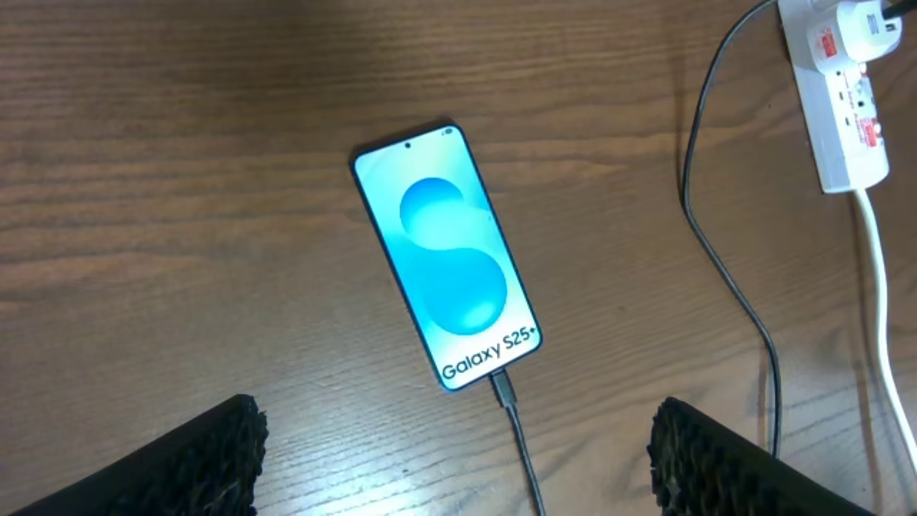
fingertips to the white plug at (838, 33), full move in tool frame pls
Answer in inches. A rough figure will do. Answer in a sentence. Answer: Shift 11in right, 3in up and 13in forward.
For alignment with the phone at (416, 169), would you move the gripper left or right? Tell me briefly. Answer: Left for the phone at (416, 169).
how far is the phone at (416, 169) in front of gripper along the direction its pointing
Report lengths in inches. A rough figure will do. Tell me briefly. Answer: Close to 8in.
